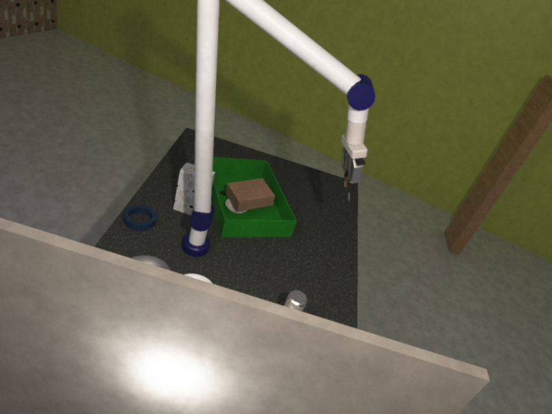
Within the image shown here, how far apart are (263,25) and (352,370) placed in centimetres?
73.8

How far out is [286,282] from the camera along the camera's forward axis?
4.684 ft

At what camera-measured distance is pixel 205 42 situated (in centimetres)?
103.7

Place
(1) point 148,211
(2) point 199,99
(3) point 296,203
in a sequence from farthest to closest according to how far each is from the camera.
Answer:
(3) point 296,203 > (1) point 148,211 > (2) point 199,99

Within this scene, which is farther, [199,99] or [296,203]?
[296,203]

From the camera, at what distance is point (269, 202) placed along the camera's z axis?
165.0 centimetres

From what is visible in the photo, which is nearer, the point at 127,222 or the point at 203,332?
the point at 203,332

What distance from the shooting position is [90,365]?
2.601ft

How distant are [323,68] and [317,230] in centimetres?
77.0

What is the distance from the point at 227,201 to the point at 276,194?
0.204 m

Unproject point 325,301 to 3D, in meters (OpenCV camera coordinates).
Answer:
(0.154, 0.296, 1.406)

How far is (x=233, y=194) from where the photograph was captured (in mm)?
1605

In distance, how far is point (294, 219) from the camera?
5.173 ft

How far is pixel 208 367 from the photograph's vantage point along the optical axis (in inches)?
29.28

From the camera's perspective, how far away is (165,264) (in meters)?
1.324

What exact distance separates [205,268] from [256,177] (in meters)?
0.582

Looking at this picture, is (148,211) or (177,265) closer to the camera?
(177,265)

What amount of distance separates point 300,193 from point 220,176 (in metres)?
0.335

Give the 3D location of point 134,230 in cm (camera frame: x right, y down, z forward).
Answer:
(-45.1, 7.3, 143.0)

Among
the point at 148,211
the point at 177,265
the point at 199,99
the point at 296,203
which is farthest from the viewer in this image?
the point at 296,203

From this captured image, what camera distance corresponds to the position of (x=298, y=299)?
47.09 inches

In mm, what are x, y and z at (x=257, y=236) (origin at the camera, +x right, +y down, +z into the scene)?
(-66, 102, 1562)

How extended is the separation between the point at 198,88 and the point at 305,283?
69.6cm
